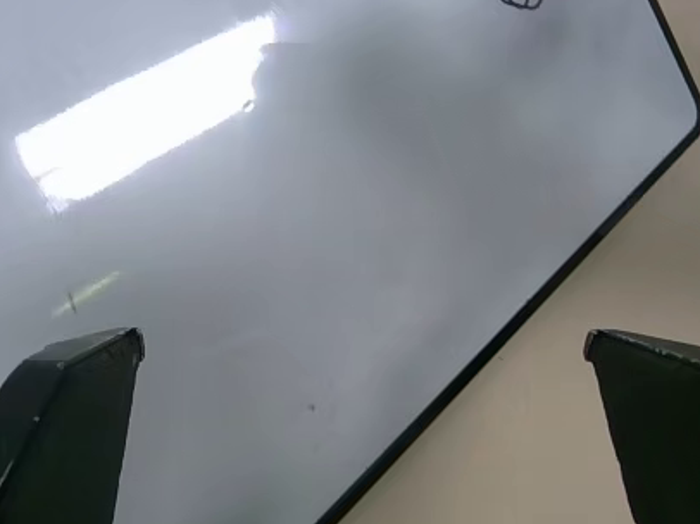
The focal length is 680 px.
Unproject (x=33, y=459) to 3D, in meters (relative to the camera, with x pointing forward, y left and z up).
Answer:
(0.063, 0.031, -0.019)

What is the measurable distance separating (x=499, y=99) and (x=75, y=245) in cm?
14.2

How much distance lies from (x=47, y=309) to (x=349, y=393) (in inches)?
3.08

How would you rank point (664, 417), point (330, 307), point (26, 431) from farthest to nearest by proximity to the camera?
point (330, 307), point (664, 417), point (26, 431)

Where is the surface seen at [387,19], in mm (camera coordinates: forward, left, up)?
(201, -10, 70)

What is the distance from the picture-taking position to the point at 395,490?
188 millimetres

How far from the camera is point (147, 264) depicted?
15.2cm

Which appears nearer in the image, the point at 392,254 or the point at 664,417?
the point at 664,417

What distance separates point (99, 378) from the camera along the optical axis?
0.083 meters

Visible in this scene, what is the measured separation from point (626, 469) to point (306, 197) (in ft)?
0.353

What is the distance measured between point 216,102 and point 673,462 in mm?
128

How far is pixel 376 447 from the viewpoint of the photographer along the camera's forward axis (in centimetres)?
18.0

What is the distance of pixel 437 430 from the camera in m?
0.201

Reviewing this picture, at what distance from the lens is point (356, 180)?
0.188 meters

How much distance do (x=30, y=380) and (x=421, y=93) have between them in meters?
0.157

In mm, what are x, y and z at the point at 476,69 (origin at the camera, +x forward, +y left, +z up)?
(219, -40, 60)

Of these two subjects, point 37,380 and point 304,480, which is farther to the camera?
point 304,480

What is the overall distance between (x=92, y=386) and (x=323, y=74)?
127 mm

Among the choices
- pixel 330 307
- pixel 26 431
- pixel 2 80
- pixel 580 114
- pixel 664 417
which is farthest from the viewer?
pixel 580 114

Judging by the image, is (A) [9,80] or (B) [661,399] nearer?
(B) [661,399]

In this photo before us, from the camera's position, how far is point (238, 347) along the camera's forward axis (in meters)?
0.162

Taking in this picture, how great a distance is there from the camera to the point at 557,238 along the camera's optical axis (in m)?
0.231

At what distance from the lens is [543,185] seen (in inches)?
9.06
